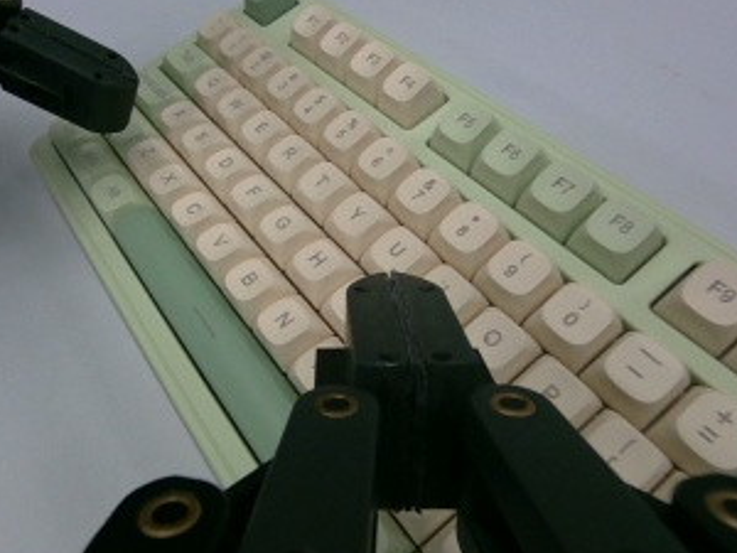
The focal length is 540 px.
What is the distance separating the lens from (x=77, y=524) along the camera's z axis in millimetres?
155

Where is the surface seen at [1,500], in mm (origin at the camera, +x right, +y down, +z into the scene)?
(-116, 71, 162)

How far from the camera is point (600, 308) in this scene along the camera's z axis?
0.440ft

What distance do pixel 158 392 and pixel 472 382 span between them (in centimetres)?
13.3

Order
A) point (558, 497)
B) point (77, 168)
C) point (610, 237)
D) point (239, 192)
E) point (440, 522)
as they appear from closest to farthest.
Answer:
point (558, 497), point (440, 522), point (610, 237), point (239, 192), point (77, 168)

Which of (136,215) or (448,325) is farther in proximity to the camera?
(136,215)

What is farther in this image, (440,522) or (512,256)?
(512,256)

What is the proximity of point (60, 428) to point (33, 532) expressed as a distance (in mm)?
32

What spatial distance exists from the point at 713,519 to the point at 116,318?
0.190 m

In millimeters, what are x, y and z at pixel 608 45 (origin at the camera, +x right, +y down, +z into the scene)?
(105, -102, 240)

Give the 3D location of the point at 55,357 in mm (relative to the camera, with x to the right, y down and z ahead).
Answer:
(-114, 29, 188)

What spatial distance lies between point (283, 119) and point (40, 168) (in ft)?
0.346

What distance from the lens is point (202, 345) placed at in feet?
0.499

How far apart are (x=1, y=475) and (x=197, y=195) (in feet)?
0.366

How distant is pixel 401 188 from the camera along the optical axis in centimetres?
16.5

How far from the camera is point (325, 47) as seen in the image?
0.672ft

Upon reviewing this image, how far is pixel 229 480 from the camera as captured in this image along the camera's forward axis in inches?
5.34

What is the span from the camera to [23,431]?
0.569ft

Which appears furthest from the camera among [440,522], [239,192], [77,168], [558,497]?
[77,168]

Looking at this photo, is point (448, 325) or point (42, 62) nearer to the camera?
point (448, 325)

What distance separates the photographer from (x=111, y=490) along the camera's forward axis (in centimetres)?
15.9

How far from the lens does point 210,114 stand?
21.0 cm

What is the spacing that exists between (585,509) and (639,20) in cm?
25.7
